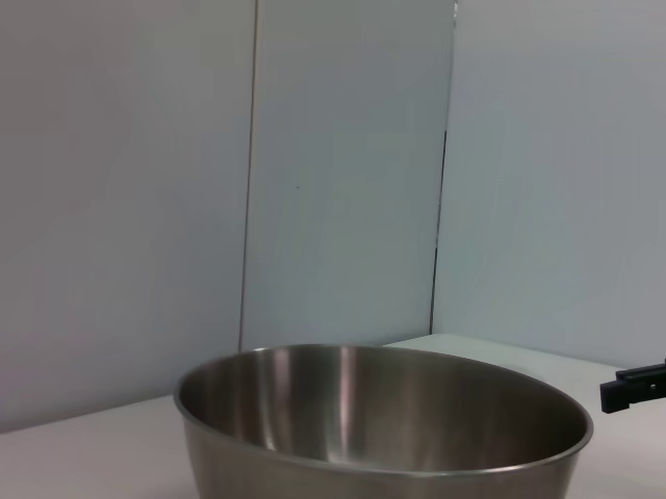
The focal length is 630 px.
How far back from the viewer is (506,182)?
873 millimetres

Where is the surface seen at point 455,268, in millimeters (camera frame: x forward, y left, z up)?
(936, -191, -24)

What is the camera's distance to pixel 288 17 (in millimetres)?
663

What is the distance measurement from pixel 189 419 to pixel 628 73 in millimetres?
691

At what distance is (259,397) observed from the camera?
402 millimetres

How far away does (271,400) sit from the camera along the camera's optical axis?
1.338 ft

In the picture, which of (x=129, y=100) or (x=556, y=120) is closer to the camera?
(x=129, y=100)

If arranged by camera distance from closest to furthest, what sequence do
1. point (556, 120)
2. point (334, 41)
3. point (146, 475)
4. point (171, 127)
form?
1. point (146, 475)
2. point (171, 127)
3. point (334, 41)
4. point (556, 120)

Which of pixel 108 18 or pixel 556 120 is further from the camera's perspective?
pixel 556 120

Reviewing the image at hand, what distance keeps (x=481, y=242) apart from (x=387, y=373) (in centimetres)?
51.0

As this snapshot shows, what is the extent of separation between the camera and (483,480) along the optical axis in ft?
0.81

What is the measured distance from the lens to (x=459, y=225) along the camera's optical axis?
3.041 ft

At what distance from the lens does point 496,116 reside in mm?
877

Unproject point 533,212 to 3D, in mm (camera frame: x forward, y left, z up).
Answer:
(848, -276, 53)

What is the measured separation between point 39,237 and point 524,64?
64.3 cm

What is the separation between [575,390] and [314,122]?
1.335 ft

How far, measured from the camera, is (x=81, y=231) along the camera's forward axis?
0.52 meters

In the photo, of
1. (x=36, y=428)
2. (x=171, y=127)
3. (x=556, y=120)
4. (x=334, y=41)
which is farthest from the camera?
(x=556, y=120)

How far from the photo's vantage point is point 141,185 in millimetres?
558

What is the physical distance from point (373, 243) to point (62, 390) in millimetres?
432

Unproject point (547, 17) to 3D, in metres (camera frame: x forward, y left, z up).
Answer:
(0.820, -0.284, 0.302)

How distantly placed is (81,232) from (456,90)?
59.5 cm

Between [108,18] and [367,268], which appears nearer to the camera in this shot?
[108,18]
